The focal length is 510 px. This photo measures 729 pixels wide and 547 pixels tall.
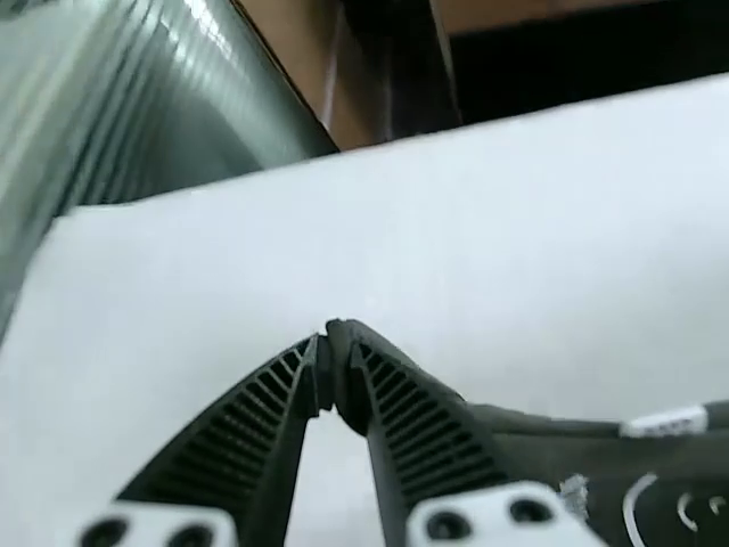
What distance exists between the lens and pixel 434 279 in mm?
345

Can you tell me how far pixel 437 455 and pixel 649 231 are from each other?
0.282 m

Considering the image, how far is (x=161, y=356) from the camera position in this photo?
39.8cm

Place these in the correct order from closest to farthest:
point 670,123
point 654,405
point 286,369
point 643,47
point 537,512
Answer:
point 537,512 → point 286,369 → point 654,405 → point 670,123 → point 643,47

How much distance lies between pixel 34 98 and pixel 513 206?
62.1 cm

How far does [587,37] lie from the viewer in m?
0.983

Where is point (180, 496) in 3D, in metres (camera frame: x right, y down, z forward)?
(-0.028, 0.034, 0.080)

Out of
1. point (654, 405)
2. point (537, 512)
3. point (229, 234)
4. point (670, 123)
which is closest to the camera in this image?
point (537, 512)

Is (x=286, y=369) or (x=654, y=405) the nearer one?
(x=286, y=369)

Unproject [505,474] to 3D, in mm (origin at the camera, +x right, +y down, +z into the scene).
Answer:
(23, 32, 82)

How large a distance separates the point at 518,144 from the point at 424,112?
1094 millimetres

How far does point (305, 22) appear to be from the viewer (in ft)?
4.036

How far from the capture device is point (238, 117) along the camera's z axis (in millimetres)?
1014

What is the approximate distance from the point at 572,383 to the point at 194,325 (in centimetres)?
27.3

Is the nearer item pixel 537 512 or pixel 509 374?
pixel 537 512

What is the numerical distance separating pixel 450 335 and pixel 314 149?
96.7 cm

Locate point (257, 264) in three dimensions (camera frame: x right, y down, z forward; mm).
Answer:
(-84, -7, 407)

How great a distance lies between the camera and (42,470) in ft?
1.266

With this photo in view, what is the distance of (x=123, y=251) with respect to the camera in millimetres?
471

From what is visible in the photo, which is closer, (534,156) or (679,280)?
(679,280)

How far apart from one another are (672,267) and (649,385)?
0.239 feet

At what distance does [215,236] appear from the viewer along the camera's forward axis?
44.0cm

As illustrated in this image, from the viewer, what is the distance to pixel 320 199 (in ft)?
1.371
